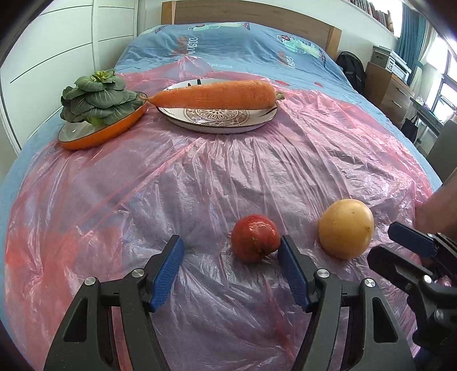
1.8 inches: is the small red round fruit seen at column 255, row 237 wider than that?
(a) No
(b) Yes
(a) No
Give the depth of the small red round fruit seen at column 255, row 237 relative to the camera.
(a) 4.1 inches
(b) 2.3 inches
(a) 4.1 inches
